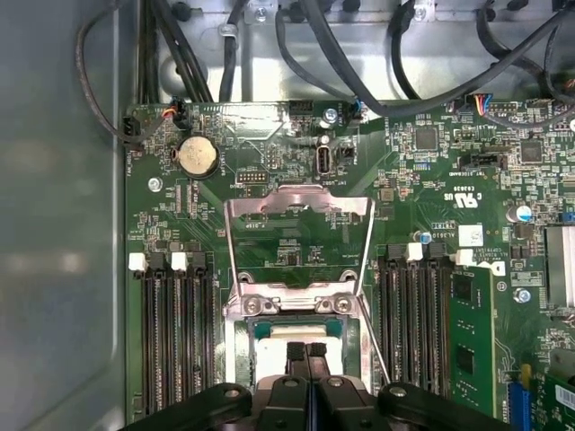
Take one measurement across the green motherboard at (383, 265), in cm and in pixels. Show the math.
Physical size ≈ 21.8 cm
Edge pixels: (128, 265), (568, 265)
Apparent size = 568 − 128 = 440 px
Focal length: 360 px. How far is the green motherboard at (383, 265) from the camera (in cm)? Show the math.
Depth = focal length × physical size / apparent size = 360 × 21.8 / 440 = 17.8 cm
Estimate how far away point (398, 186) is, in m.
0.192
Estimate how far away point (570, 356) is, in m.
0.157
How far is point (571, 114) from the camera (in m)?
0.194
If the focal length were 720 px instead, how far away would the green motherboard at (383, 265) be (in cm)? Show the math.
Depth = focal length × physical size / apparent size = 720 × 21.8 / 440 = 35.7 cm
